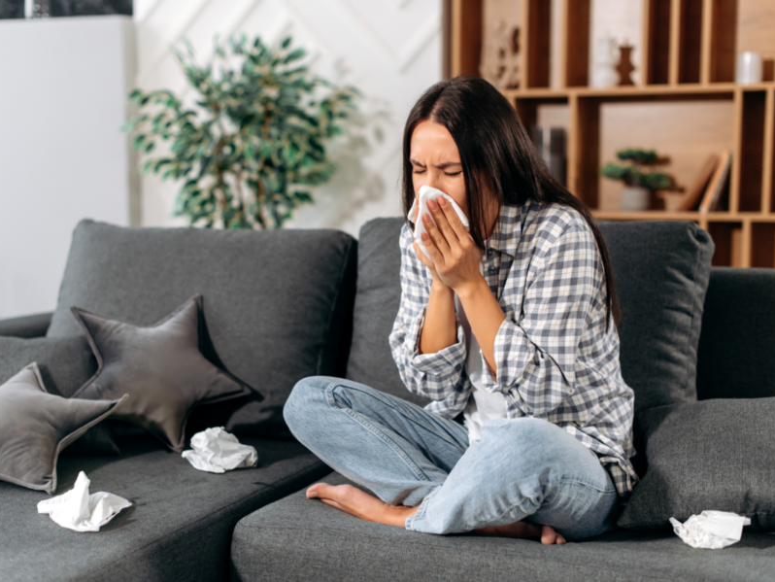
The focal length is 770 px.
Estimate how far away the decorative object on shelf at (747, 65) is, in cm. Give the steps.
Edges: (748, 51), (748, 84)
True span ≈ 11.8 cm
Apparent span = 84 - 51 = 33 px
Depth = focal length × true span / apparent span = 770 × 11.8 / 33 = 275.3 cm
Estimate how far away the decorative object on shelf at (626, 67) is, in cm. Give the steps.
Edges: (624, 43), (626, 85)
True span ≈ 16.4 cm
Apparent span = √((626 - 624)² + (85 - 43)²) = 42 px
Depth = focal length × true span / apparent span = 770 × 16.4 / 42 = 300.7 cm
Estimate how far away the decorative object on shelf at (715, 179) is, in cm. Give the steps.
Edges: (728, 151), (703, 214)
True span ≈ 24.4 cm
Apparent span = √((728 - 703)² + (214 - 151)²) = 68 px
Depth = focal length × true span / apparent span = 770 × 24.4 / 68 = 276.3 cm
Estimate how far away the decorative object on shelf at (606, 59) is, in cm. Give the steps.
Edges: (604, 36), (604, 87)
True span ≈ 19.6 cm
Apparent span = 87 - 36 = 51 px
Depth = focal length × true span / apparent span = 770 × 19.6 / 51 = 295.9 cm
